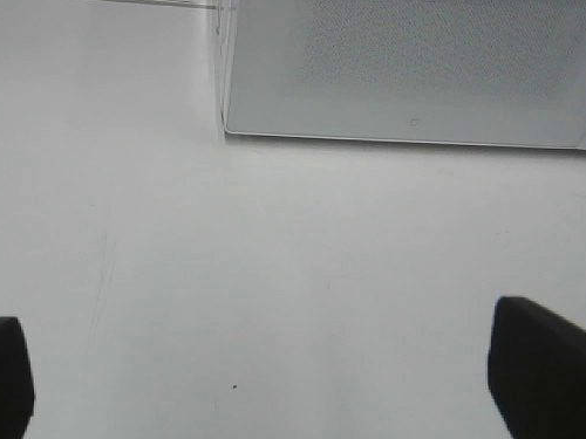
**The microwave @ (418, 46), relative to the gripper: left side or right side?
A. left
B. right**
B. right

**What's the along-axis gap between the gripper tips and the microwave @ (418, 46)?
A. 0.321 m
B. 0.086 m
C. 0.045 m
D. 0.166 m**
A. 0.321 m

